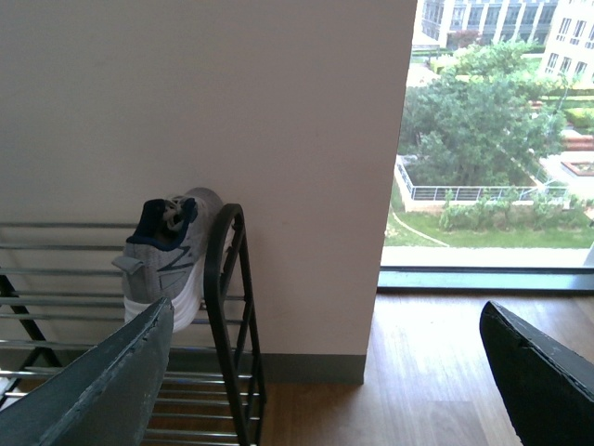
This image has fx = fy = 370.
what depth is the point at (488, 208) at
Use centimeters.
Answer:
106.0 centimeters
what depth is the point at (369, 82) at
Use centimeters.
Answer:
50.1 centimeters
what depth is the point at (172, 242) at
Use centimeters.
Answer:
42.3 centimeters
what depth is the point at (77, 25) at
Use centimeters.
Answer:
46.1 centimeters
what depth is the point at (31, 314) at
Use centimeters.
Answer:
69.9 centimeters
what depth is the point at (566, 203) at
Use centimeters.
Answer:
105.2 centimeters
